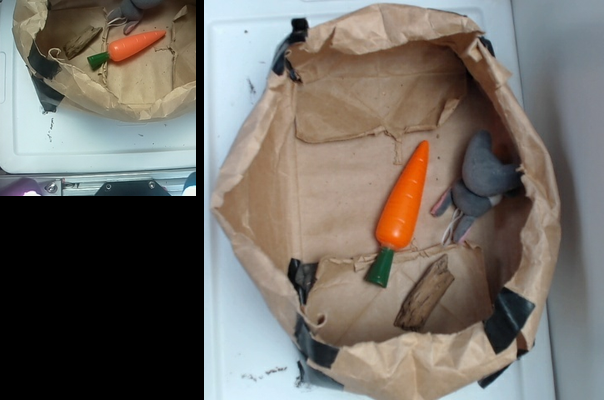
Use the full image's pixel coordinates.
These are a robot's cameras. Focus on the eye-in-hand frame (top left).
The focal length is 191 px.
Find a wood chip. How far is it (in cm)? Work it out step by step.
Position in the image: (82, 42)
Opposite edges: (65, 54), (98, 27)
Apparent size = √((98 − 65)² + (54 − 27)²) = 43 px
Physical size ≈ 6.7 cm
Depth = focal length × physical size / apparent size = 191 × 6.7 / 43 = 29.8 cm
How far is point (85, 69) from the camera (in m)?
0.285
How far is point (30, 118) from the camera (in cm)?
29.1
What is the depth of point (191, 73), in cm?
28.7
